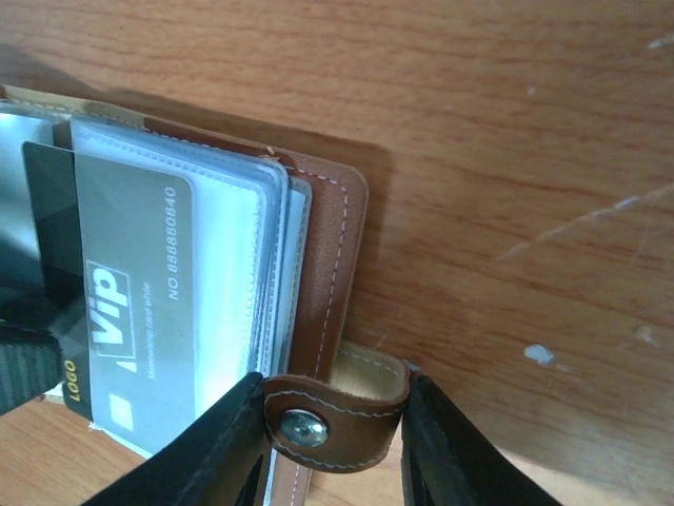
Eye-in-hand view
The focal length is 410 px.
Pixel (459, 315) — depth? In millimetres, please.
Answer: 86 mm or so.
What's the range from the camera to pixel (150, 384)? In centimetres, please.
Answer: The camera is 10.7 cm from pixel (150, 384).
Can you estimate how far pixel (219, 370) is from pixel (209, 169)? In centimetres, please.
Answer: It's about 4.7 cm.
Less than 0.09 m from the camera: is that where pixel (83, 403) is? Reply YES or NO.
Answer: NO
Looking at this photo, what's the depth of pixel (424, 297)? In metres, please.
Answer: It's about 0.088 m away.
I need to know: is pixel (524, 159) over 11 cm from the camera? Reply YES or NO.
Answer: NO
